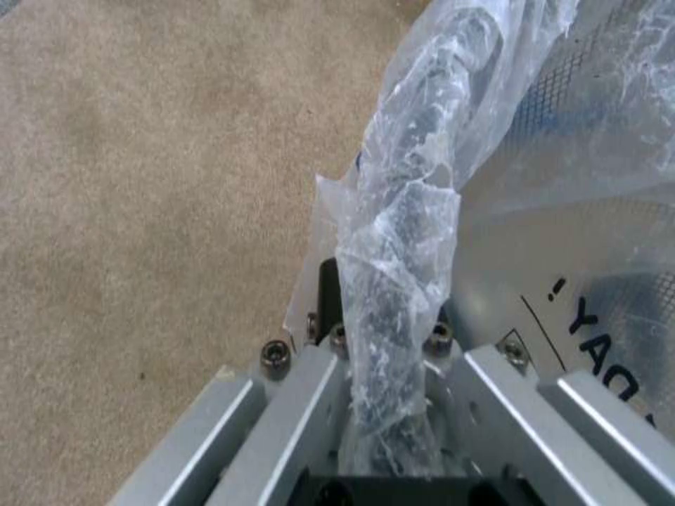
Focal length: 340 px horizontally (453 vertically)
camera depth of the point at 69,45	456 millimetres
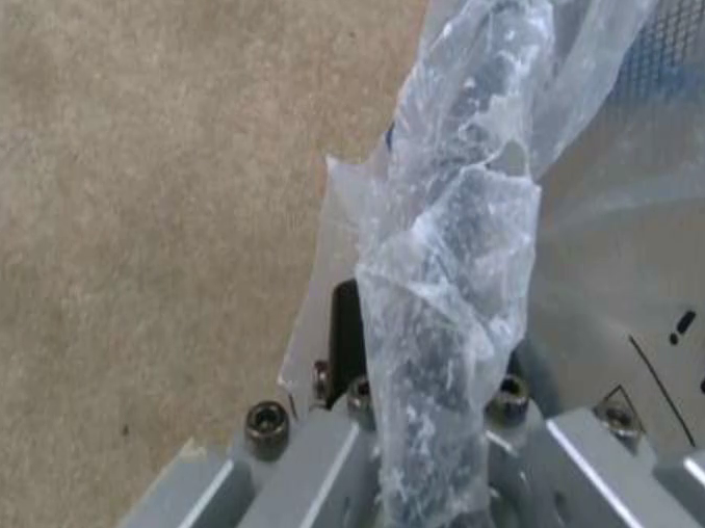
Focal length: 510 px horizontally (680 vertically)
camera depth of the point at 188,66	466 millimetres
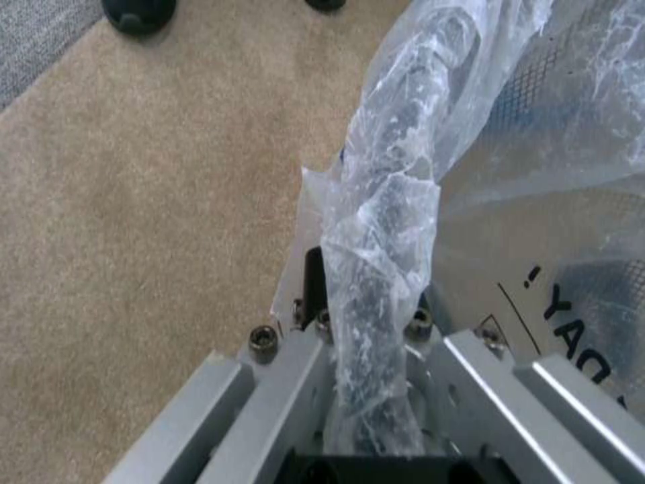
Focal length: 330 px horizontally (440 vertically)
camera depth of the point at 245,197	411 millimetres
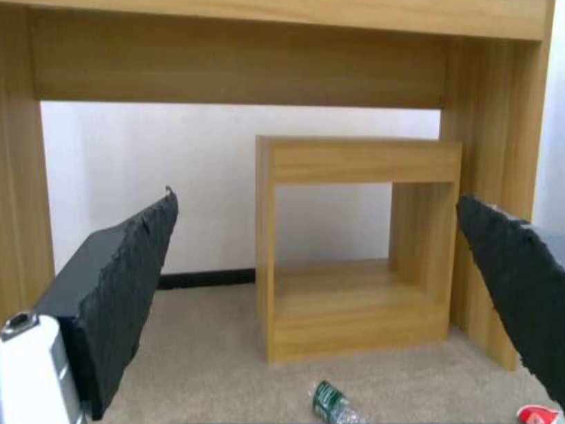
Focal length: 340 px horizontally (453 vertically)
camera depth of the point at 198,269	1362 millimetres
